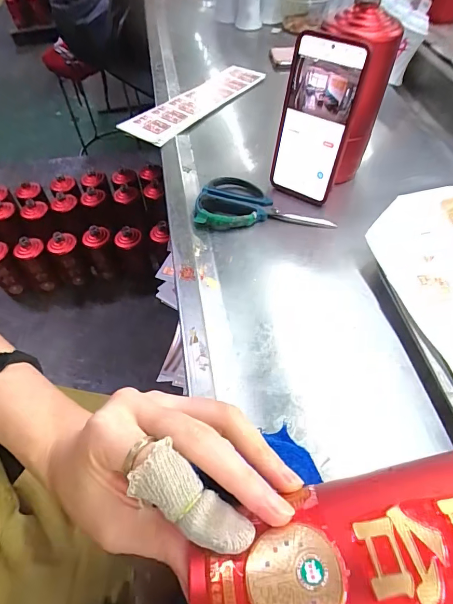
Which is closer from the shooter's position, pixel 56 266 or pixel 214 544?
pixel 214 544

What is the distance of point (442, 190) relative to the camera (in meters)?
0.434

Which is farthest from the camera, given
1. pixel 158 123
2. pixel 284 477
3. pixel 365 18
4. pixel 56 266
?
pixel 56 266

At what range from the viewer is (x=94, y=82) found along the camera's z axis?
1674mm

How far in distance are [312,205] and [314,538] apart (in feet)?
1.337

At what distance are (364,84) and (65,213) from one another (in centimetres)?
102.3

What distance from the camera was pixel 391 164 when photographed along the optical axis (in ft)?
2.317

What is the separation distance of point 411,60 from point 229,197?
53.3 centimetres

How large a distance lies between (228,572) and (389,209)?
0.382 m

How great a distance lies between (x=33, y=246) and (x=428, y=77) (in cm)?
99.5

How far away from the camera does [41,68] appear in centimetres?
230.6

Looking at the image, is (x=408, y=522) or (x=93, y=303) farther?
(x=93, y=303)

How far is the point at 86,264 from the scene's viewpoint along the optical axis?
116.9 centimetres

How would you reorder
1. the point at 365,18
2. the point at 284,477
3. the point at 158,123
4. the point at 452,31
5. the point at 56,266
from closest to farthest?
the point at 284,477
the point at 365,18
the point at 158,123
the point at 452,31
the point at 56,266

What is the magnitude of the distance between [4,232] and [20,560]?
1.198 meters

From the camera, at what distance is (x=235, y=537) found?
0.535ft

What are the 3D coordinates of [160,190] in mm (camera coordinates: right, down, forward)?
(-202, -341, 1204)

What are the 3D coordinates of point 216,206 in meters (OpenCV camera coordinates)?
(-0.012, -0.115, 0.477)

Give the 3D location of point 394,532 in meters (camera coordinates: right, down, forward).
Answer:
(0.068, 0.093, 0.154)

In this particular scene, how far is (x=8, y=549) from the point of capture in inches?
9.47

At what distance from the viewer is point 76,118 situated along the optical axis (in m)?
1.927

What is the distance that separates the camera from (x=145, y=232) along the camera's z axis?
1.150 m

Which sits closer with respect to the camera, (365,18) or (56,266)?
(365,18)
